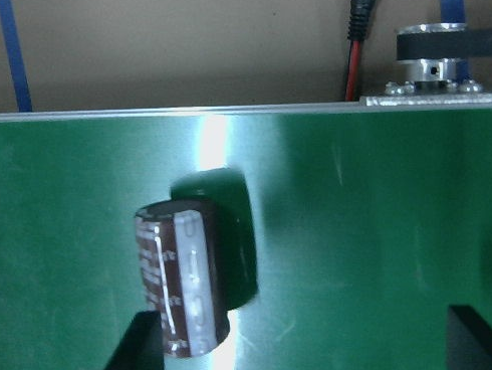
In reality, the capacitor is 28 mm wide.
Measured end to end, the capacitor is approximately 59 mm.
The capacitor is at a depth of 168 mm.
